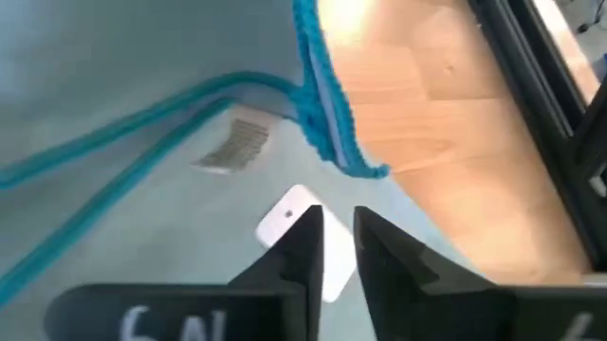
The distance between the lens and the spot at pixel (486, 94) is 25.8 centimeters.
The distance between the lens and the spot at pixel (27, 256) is 10.5 centimeters.
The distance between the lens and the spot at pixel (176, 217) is 12.9 centimeters.
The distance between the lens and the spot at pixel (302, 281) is 6.3 centimeters.
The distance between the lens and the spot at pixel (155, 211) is 12.6 centimeters.
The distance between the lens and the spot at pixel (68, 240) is 11.1 centimeters.
